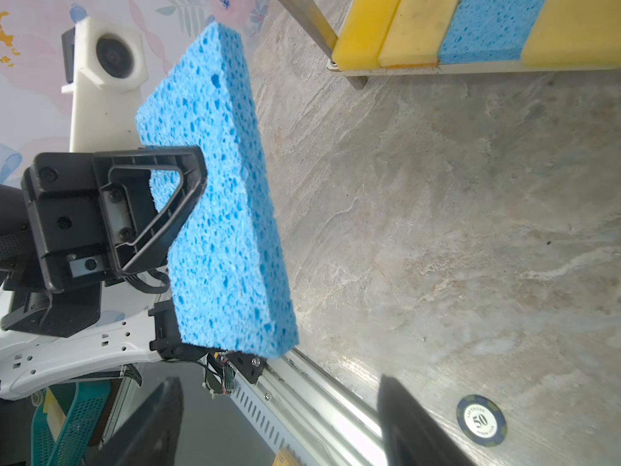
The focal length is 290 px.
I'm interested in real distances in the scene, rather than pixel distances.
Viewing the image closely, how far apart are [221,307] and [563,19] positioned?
0.339 meters

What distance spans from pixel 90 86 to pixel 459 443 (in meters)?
0.417

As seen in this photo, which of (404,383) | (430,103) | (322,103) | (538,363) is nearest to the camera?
(538,363)

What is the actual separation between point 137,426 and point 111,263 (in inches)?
4.28

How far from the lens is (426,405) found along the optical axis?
1.077ft

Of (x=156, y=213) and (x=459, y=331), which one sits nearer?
(x=156, y=213)

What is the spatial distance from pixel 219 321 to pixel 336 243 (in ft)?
1.058

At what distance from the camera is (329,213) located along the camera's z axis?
0.457m

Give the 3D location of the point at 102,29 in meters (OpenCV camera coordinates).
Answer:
(-0.122, -0.112, 0.155)

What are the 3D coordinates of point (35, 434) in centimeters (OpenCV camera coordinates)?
(-87.9, 60.6, 83.5)

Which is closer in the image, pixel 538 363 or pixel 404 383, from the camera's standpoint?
pixel 538 363

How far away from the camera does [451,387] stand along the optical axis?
32.0cm

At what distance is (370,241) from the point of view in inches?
16.07

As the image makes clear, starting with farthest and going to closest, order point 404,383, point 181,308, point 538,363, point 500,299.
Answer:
point 404,383 > point 500,299 > point 538,363 > point 181,308

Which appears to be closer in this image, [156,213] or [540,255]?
[156,213]

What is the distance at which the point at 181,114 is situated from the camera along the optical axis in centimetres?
12.3

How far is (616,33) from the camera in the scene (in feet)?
0.777

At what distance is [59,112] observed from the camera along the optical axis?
1.569 ft

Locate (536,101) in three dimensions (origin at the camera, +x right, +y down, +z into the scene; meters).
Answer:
(0.237, -0.131, 0.333)

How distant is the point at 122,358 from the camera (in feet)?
1.243

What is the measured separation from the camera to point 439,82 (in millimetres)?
399

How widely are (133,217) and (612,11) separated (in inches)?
14.33

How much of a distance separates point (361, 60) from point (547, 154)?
225 mm
